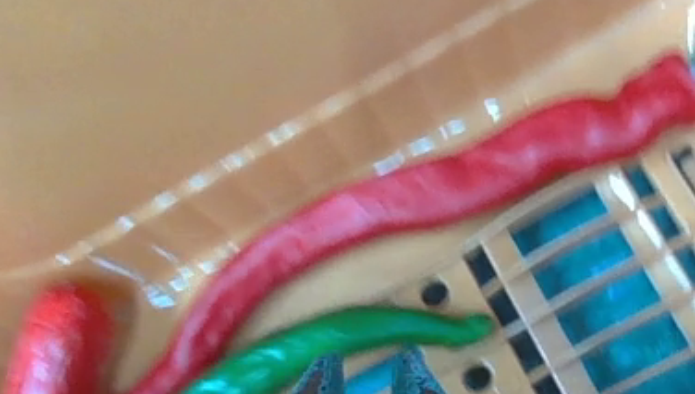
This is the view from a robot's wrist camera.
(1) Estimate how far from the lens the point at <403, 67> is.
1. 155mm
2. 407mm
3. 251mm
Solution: 3
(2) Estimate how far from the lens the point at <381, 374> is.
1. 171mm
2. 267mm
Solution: 2
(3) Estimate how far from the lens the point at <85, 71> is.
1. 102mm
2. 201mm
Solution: 2
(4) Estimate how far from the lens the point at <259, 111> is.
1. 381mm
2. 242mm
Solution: 2
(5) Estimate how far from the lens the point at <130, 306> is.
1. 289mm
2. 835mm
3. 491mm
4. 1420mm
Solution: 1
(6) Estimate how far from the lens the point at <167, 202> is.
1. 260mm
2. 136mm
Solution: 1
